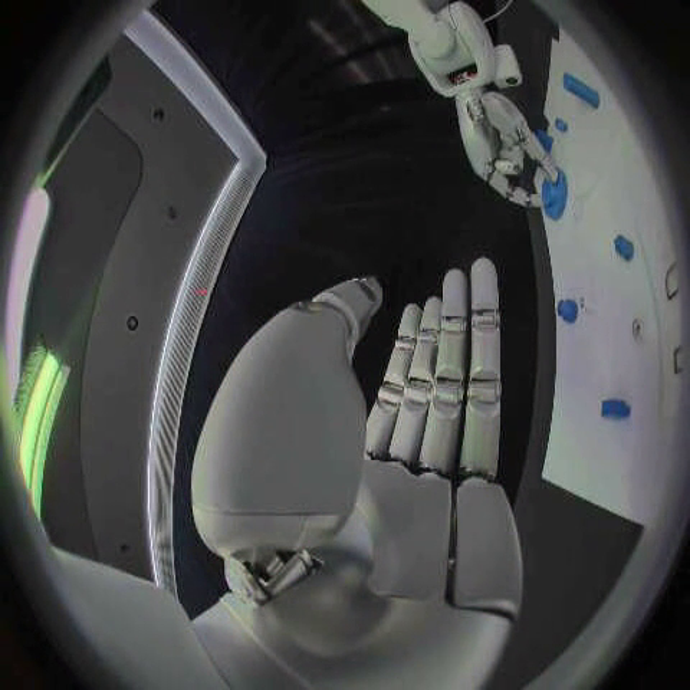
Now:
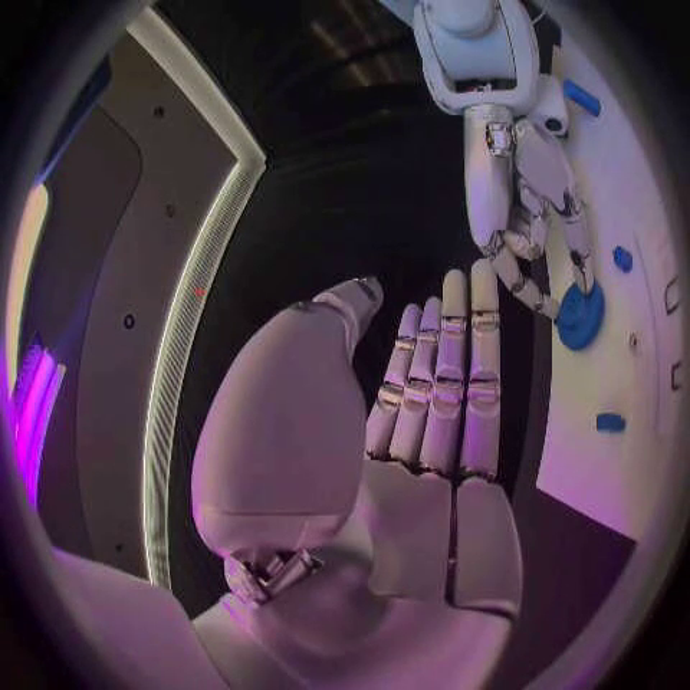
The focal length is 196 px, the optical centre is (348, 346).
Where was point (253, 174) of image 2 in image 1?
[254, 174]
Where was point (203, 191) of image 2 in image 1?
[204, 192]
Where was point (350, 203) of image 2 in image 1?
[351, 202]
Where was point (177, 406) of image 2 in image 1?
[181, 407]
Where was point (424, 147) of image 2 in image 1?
[425, 144]
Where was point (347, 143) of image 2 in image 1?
[347, 141]
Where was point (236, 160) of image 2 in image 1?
[237, 160]
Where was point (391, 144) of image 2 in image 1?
[392, 142]
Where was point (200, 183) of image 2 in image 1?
[201, 184]
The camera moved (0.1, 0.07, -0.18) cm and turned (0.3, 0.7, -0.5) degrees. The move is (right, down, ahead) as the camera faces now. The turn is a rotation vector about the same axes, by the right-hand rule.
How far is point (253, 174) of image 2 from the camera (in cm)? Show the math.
Same point in image 1: (254, 174)
Lens distortion: too large to triangulate
Depth ≈ 125.4 cm
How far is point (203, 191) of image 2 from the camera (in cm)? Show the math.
Same point in image 1: (204, 192)
Lens distortion: too large to triangulate
Depth ≈ 98.7 cm
